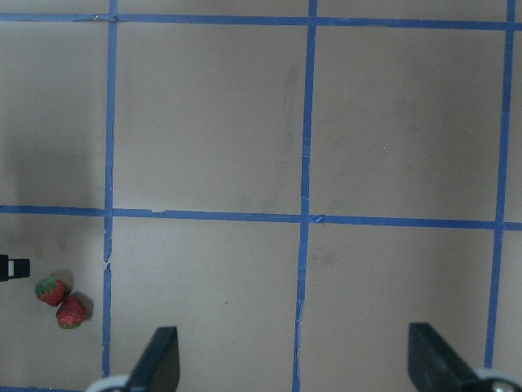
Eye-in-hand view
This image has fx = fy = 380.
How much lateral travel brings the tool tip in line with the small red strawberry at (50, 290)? left by 28 centimeters
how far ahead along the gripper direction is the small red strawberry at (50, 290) approximately 29 centimeters
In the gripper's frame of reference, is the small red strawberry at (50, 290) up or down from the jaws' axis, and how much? down by 9 centimeters
